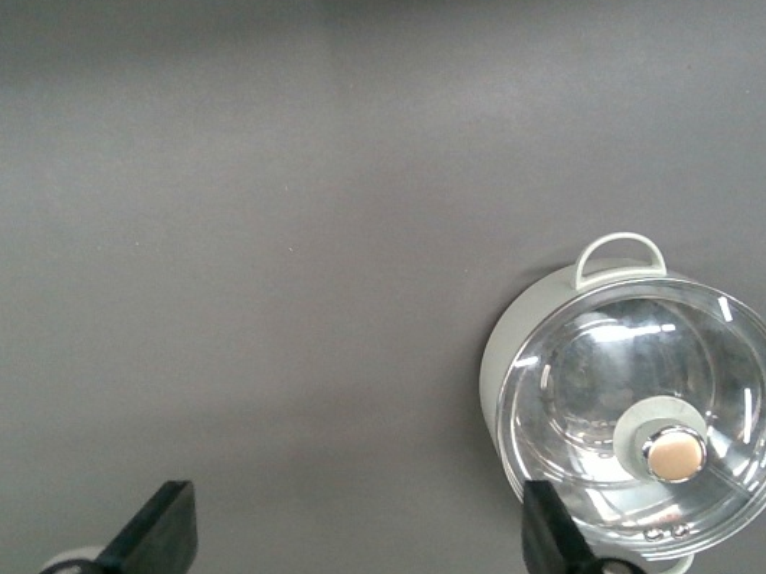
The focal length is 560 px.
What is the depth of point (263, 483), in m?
0.622
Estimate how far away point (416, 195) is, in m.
0.558
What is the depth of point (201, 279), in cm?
58.7
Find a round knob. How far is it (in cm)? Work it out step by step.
Location: (675, 455)
Opposite edges: (645, 456), (706, 456)
Span in pixels = 706 − 645 = 61 px
Actual span ≈ 4.1 cm
Distance from the camera = focal length × actual span / span in pixels = 560 × 4.1 / 61 = 37.6 cm
